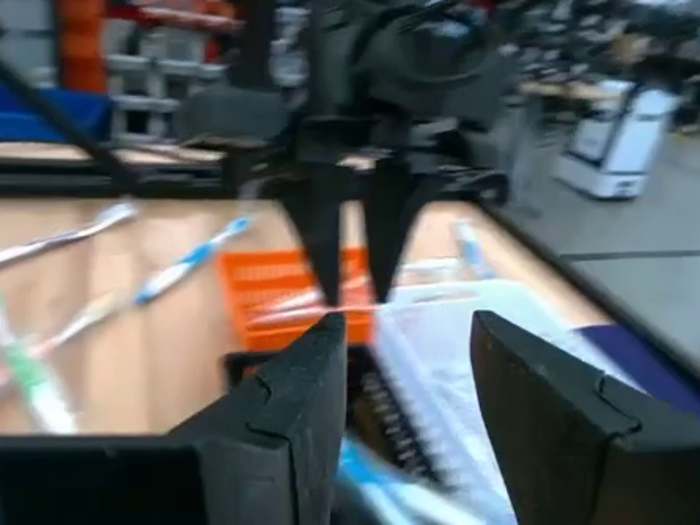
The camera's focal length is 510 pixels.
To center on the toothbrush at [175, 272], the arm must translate left.
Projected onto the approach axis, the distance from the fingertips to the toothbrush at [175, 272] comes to 0.354 m.
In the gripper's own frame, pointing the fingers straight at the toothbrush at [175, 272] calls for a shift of 0.189 m to the left and 0.143 m down.
